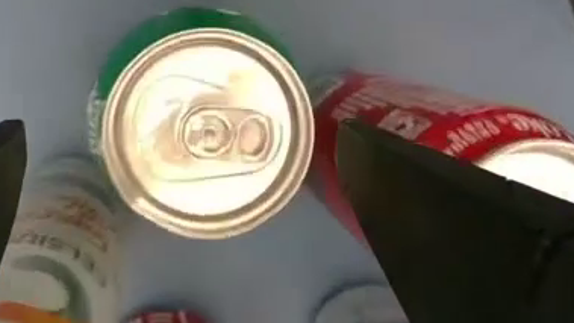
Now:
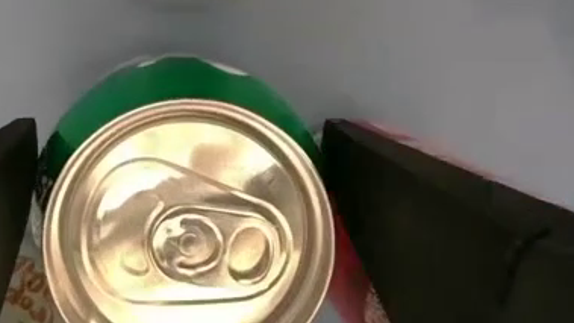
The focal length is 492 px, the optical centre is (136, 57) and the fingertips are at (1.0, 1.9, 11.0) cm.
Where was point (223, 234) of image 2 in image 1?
[232, 124]
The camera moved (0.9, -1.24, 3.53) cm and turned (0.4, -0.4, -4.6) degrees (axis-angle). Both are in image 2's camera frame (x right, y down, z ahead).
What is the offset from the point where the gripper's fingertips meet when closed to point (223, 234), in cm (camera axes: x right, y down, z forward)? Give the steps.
In image 1: (232, 124)
Lens distortion: small
Corrected for the turn = (232, 124) rotated by (-0.4, 0.4, 4.6) degrees = (230, 135)
Shift in y = 135 - 234 = -99 px
Pixels from centre = 135 - 57 = 78 px
Depth = (focal length * move down - pixels from centre * move ahead) / shift = (492 * (-1.24) - 78 * 3.53) / (-99) = (-610.08 - 275.34) / (-99) = -885.42 / (-99) = 8.9 cm
Right of the camera = (x - centre x) * depth / focal length = (223 - 136) * 8.9 / 492 = 1.6 cm
Down from the camera = (y - centre y) * depth / focal length = (234 - 57) * 8.9 / 492 = 3.2 cm
Offset = (right, down, depth) - fingertips = (1.6, 3.2, 8.9) - (1.0, 1.9, 11.0) = (0.6, 1.3, -2.1) cm
Between the fingers? yes
